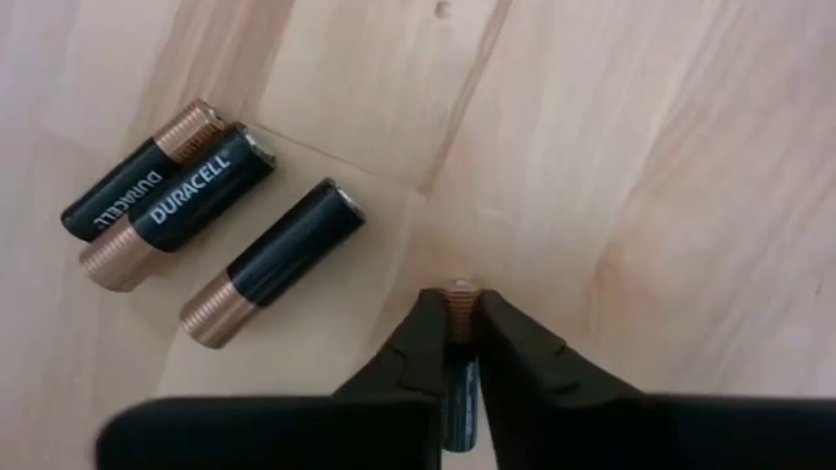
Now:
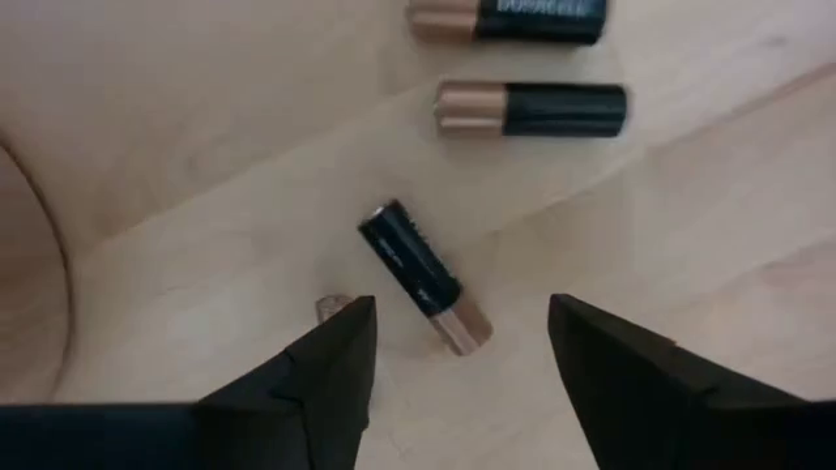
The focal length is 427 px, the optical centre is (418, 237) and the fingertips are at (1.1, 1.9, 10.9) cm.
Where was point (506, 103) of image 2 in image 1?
[236, 289]
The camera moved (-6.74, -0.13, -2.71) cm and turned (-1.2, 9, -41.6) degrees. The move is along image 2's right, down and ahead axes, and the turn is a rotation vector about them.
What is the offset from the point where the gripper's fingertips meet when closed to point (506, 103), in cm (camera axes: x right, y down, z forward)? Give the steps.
Match in image 1: (236, 289)
Lens distortion: small
With the camera's turn undone = (236, 289) rotated by (1.2, -9, 41.6) degrees = (172, 115)
Disparity in x = 172 - 506 = -334 px
Pixels from centre = 172 - 418 = -246 px
Depth = (focal length * move right - pixels from centre * move ahead) / disparity = (427 * (-6.74) - (-246) * (-2.71)) / (-334) = (-2877.98 - 666.66) / (-334) = -3544.64 / (-334) = 10.6 cm
Right of the camera = (x - centre x) * depth / focal length = (506 - 418) * 10.6 / 427 = 2.2 cm
Down from the camera = (y - centre y) * depth / focal length = (103 - 237) * 10.6 / 427 = -3.3 cm
Offset = (right, down, depth) - fingertips = (2.2, -3.3, 10.6) - (1.1, 1.9, 10.9) = (1.1, -5.2, -0.3) cm
Between the fingers? no
